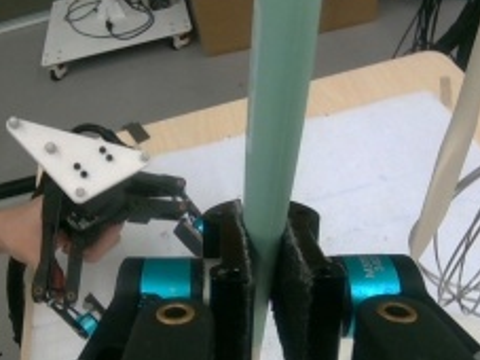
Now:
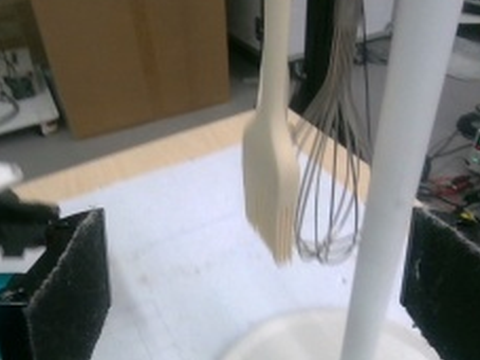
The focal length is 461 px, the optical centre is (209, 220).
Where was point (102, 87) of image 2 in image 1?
[238, 1]
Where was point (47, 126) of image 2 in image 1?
[180, 39]
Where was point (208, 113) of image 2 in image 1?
[349, 33]
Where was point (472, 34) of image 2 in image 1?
out of view
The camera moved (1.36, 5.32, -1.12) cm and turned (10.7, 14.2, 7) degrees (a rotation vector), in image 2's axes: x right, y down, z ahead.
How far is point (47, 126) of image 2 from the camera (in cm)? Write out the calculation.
In image 1: (180, 39)
Lens distortion: small
Corrected for the turn = (180, 39) rotated by (-10.7, -14.2, -7) degrees = (49, 138)
Parallax in y = 138 - 126 = 12 px
Pixels from centre = 138 - 220 = -82 px
Depth = (focal length × move down - pixels from centre × move ahead) / parallax = (461 × 5.32 - (-82) × (-1.12)) / 12 = (2452.52 - 91.84) / 12 = 2360.68 / 12 = 196.7 cm
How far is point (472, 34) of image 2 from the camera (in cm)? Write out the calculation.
In image 1: out of view, so can't triangulate
Depth ≈ 244.8 cm
